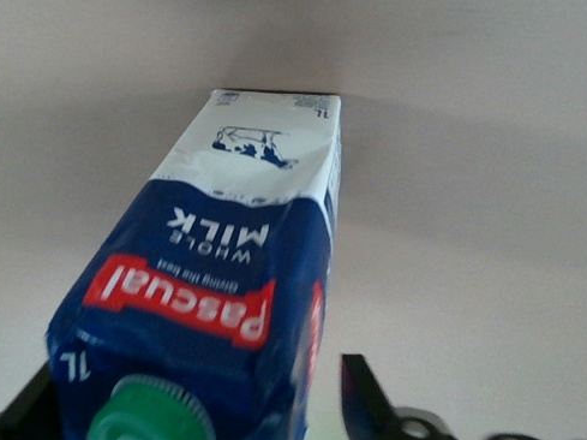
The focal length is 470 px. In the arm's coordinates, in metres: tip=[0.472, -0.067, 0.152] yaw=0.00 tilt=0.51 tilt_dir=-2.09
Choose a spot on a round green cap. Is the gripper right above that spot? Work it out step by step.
Round green cap: pixel (151, 433)
Where the gripper would land: (284, 161)
Error right in the image ≈ 0.000 m
Error up in the image ≈ 0.026 m (measured in the arm's xy plane; from this camera angle, the point appears below the landing spot)
Image right, in the arm's axes = (cos(yaw), sin(yaw)) = (cos(0.00), sin(0.00)) = (1.000, 0.000)
Image up, in the arm's axes = (-sin(yaw), cos(yaw)) = (0.000, 1.000)
Move = error right × image right + error up × image up = 0.000 × (1.000, 0.000) + 0.026 × (0.000, 1.000) = (0.000, 0.026) m
New position = tip + move = (0.472, -0.067) + (0.000, 0.026) = (0.472, -0.041) m
Length of the move = √(0.000² + 0.026²) = 0.026 m
Lined up (within 0.02 m)? 0.026 ≥ 0.02, so no
